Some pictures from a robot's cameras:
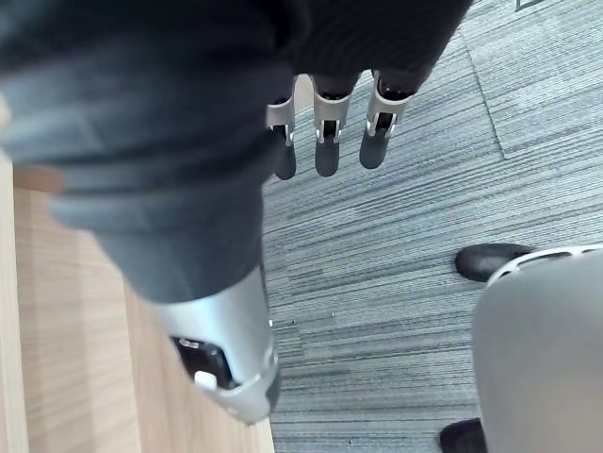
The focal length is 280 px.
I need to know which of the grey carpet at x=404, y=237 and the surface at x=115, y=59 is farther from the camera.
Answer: grey carpet at x=404, y=237
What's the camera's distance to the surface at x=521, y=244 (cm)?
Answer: 49.4
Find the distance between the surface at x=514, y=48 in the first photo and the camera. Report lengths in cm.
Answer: 51.7
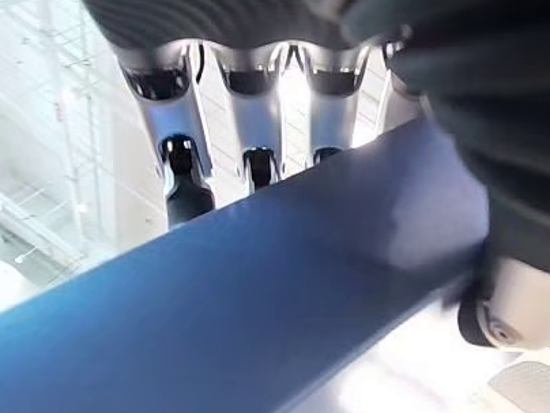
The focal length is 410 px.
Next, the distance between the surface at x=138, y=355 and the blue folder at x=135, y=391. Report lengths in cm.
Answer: 0.7
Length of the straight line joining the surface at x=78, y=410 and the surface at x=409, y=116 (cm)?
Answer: 10.6
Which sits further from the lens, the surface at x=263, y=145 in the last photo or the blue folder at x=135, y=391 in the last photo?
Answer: surface at x=263, y=145 in the last photo
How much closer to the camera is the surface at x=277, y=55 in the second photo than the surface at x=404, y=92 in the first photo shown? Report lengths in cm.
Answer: 3.1
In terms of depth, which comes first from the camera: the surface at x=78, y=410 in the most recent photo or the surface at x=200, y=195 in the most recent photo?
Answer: surface at x=78, y=410 in the most recent photo
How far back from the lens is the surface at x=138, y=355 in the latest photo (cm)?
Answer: 7.9
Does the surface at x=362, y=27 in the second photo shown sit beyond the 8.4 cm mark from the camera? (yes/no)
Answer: no
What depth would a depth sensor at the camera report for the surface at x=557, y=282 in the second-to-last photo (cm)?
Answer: 14.2
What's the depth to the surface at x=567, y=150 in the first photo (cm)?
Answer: 47.4
